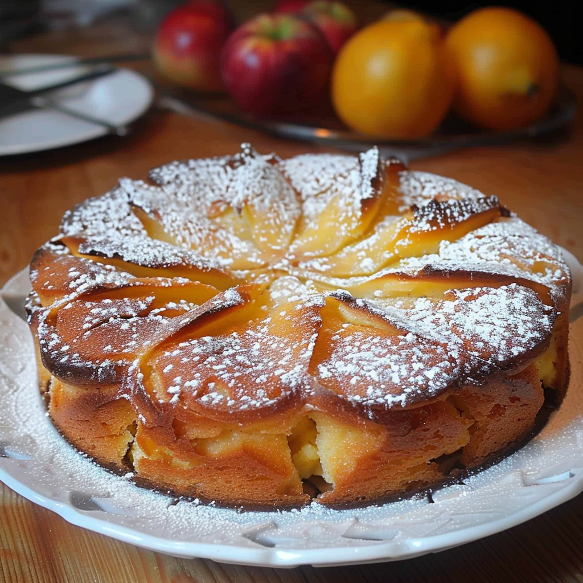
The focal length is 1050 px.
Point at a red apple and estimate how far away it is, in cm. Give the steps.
Pixel: (275, 65)
Edges: (221, 70), (332, 58)
Apparent size = √((332 − 221)² + (70 − 58)²) = 112 px
True size ≈ 7.8 cm
Depth = focal length × true size ÷ apparent size = 1050 × 7.8 ÷ 112 = 73.1 cm
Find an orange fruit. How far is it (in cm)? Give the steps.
Pixel: (501, 68)
Edges: (485, 8), (517, 127)
Apparent size = √((517 − 485)² + (127 − 8)²) = 123 px
True size ≈ 8.3 cm
Depth = focal length × true size ÷ apparent size = 1050 × 8.3 ÷ 123 = 70.9 cm
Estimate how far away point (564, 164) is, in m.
0.723
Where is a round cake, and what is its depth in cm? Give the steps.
Pixel: (296, 328)
Edges: (31, 328), (566, 332)
Apparent size = √((566 − 31)² + (332 − 328)²) = 535 px
True size ≈ 22.6 cm
Depth = focal length × true size ÷ apparent size = 1050 × 22.6 ÷ 535 = 44.4 cm
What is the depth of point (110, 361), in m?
0.431
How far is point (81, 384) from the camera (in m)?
0.430
